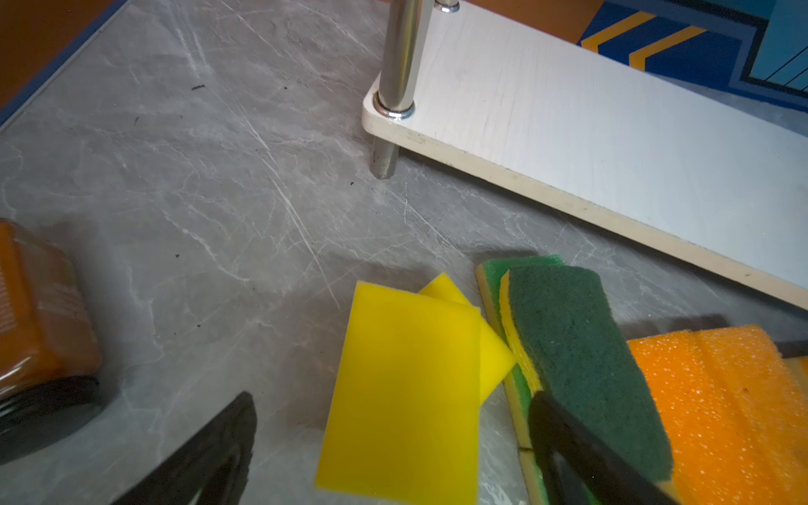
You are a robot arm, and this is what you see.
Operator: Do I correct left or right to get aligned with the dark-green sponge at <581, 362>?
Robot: right
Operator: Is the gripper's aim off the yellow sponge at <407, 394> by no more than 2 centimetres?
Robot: no
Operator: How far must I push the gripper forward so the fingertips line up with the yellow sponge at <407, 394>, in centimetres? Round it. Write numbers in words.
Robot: three centimetres
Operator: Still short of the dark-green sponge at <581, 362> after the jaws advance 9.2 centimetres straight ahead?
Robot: no
